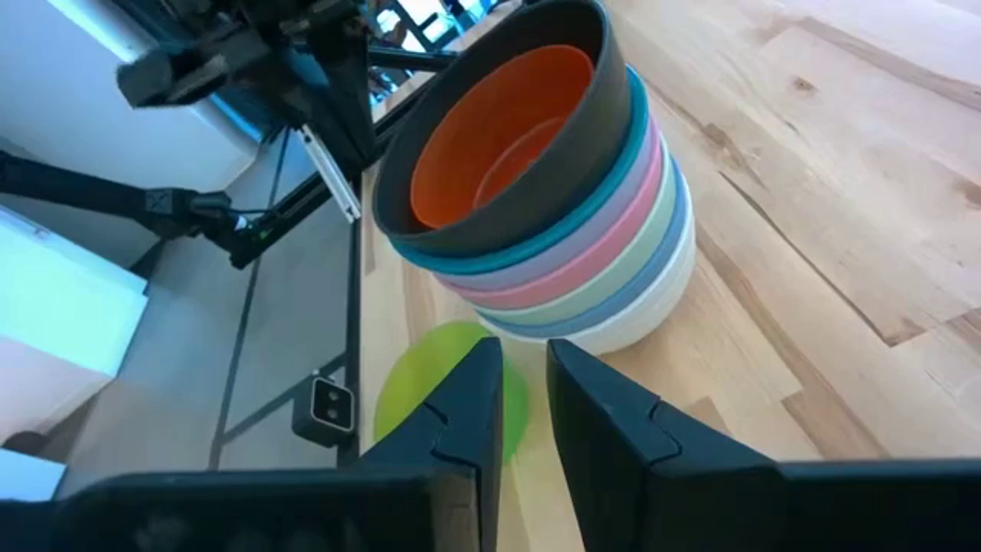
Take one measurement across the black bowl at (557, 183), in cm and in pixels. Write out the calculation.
Physical size ≈ 12.7 cm
Opposite edges: (398, 243), (614, 40)
Apparent size = √((614 - 398)² + (243 - 40)²) = 296 px
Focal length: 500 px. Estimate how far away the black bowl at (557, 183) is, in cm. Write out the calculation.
Depth = focal length × physical size / apparent size = 500 × 12.7 / 296 = 21.5 cm
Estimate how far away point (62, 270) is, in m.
3.51
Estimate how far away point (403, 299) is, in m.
0.51
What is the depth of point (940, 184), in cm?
27.5
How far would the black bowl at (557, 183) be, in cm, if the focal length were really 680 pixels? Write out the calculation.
Depth = focal length × physical size / apparent size = 680 × 12.7 / 296 = 29.2 cm
